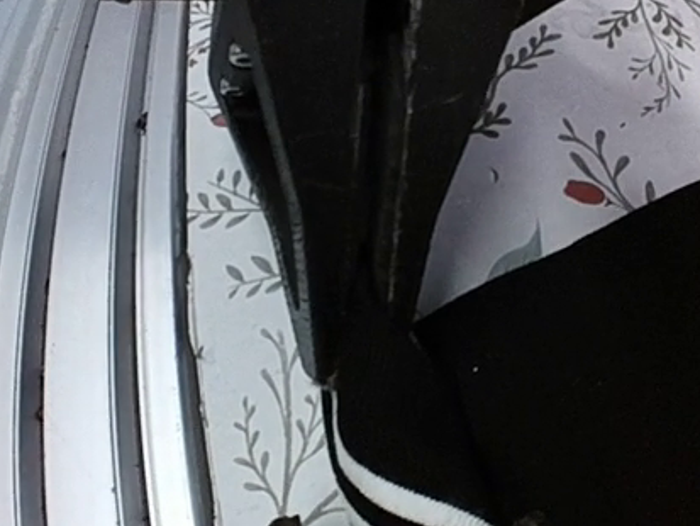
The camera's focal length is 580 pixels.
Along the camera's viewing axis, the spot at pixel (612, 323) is 11.3 centimeters out.
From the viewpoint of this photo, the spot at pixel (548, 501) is 9.9 centimeters away.
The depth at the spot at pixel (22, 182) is 16.6 centimeters.
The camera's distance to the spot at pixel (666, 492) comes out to 9.4 centimeters.
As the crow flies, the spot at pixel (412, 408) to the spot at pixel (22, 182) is 14.7 centimeters.
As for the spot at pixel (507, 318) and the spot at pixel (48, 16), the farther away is the spot at pixel (48, 16).
